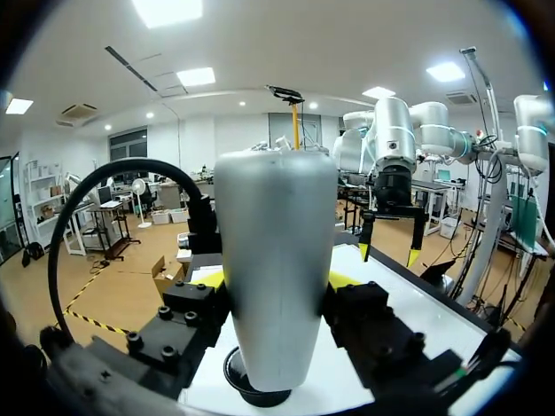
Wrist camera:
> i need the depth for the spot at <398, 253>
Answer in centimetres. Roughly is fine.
193 cm.
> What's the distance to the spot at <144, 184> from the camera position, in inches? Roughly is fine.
124 in.
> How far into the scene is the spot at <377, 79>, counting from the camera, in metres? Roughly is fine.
2.49 m.
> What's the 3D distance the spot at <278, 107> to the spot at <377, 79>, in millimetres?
2716 mm.
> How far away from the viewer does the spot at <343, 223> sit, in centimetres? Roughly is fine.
227 cm.
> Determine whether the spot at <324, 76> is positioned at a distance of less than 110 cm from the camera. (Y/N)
N.
